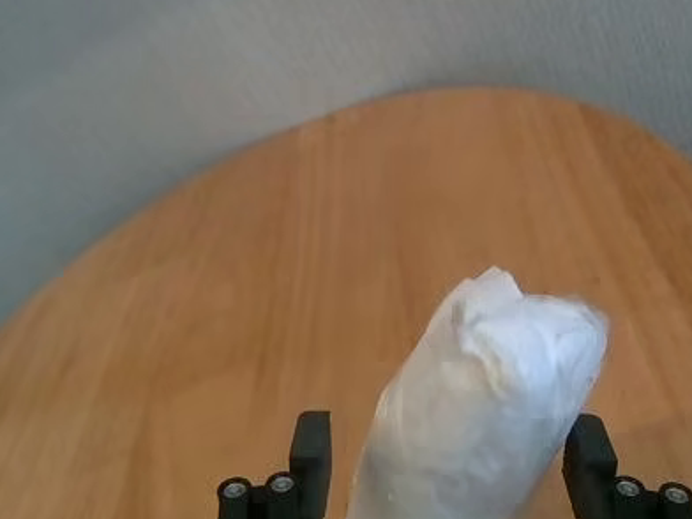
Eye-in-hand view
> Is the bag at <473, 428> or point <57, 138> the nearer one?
bag at <473, 428>
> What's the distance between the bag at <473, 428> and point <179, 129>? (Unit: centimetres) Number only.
50.2
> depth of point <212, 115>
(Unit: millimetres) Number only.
567
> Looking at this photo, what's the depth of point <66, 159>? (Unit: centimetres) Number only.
64.7
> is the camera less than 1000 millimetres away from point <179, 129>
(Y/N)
Y.
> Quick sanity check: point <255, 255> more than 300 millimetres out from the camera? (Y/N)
Y.
